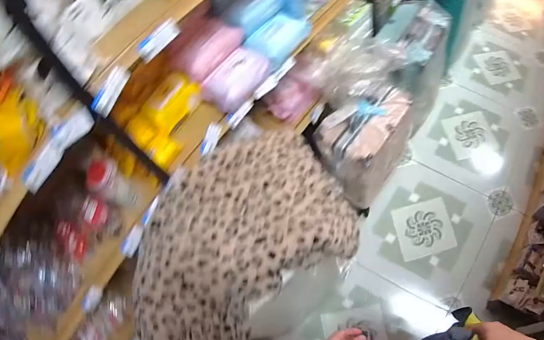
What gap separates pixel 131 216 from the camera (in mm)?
759

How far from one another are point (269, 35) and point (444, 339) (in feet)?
2.724

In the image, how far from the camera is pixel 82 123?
507mm

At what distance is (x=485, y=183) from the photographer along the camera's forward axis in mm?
1319

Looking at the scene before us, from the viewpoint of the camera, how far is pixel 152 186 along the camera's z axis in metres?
0.772

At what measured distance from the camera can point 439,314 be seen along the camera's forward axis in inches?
45.91

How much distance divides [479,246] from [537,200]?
35.2cm

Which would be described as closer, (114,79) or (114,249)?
(114,79)

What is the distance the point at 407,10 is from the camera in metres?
1.210

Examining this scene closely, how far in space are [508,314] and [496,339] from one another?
89.7cm

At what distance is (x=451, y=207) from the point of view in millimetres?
1341

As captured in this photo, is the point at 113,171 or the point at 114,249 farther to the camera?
the point at 114,249

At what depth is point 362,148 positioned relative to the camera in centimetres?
104.6

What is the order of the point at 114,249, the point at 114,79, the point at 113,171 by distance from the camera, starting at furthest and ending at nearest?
the point at 114,249, the point at 113,171, the point at 114,79

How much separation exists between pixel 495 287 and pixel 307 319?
31.81 inches

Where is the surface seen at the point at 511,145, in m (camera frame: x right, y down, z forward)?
(1.184, -0.079, 1.322)

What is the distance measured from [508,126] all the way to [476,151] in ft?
0.835

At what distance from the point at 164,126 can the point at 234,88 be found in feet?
0.660

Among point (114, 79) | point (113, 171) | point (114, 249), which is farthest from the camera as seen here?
point (114, 249)

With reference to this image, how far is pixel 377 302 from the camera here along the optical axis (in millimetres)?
1268

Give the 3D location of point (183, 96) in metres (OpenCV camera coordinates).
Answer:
(-0.231, -0.179, 0.809)

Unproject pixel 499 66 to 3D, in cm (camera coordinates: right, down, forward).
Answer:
(132.1, -56.8, 151.1)
